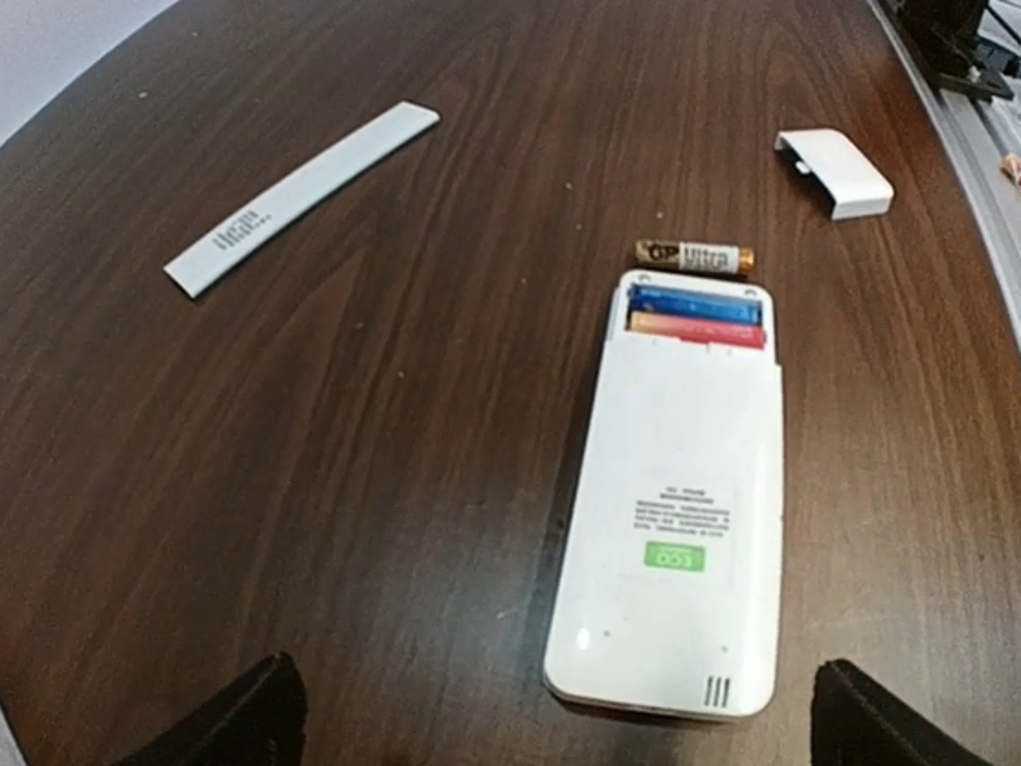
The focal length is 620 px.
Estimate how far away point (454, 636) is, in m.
0.152
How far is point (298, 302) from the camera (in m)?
0.223
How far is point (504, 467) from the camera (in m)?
0.181
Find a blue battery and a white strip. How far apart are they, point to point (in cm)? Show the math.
Blue battery: pixel (684, 304), depth ≈ 19.5 cm
White strip: pixel (327, 171), depth ≈ 26.7 cm
Offset in the image plane ≈ 16.5 cm
Depth offset = 26.7 − 19.5 = 7.2 cm
Distance = √(offset in the image plane² + depth offset²) = √(16.5² + 7.2²) = 18.0 cm
